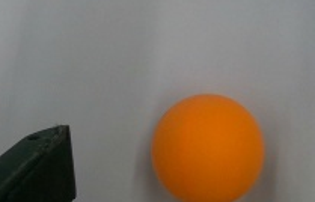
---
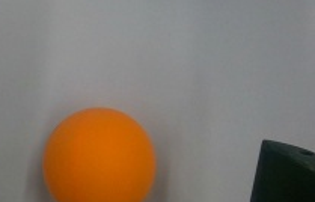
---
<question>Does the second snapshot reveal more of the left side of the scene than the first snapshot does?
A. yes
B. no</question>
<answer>B.</answer>
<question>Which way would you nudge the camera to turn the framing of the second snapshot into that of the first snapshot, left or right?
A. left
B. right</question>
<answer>A.</answer>
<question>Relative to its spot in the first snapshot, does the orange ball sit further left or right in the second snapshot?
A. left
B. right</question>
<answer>A.</answer>
